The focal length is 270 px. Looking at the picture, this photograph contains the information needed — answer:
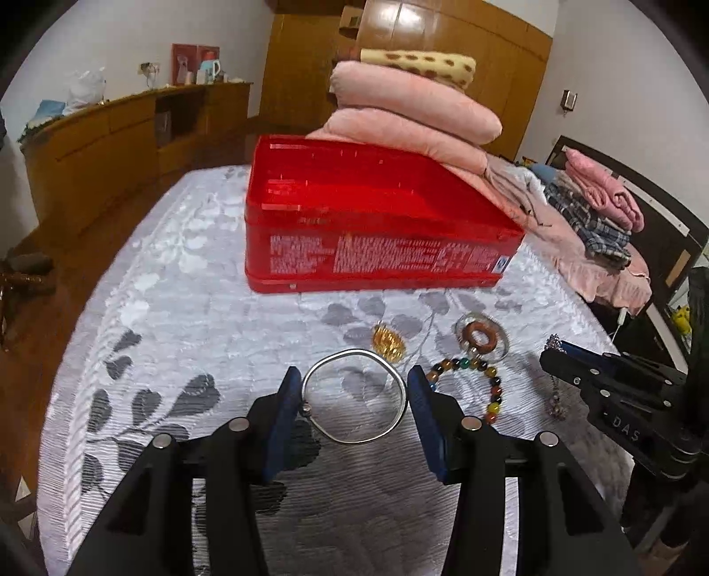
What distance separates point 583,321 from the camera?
0.258 m

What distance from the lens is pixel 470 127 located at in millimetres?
773

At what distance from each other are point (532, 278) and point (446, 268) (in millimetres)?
170

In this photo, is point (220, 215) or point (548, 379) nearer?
point (548, 379)

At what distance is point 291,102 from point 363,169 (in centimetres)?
373.5

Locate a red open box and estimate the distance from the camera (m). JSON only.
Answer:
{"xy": [376, 229], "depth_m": 0.174}

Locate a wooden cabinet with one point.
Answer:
(133,142)

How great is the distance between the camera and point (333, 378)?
0.501ft

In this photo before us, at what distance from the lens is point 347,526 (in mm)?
94

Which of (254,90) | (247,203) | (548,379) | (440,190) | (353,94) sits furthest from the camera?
(254,90)

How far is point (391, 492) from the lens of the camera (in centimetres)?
11.0

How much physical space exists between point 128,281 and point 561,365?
334 millimetres

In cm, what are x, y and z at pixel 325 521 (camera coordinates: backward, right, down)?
(-9.4, -1.3, 10.0)

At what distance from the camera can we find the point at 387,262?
19.7 centimetres

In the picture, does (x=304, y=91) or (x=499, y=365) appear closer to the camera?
(x=499, y=365)

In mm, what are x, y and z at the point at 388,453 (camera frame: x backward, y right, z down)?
(-125, 17, 79)

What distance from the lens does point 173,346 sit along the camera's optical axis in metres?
0.141

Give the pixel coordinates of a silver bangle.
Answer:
(400, 381)

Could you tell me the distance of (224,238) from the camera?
0.227m

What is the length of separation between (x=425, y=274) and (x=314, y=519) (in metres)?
0.189
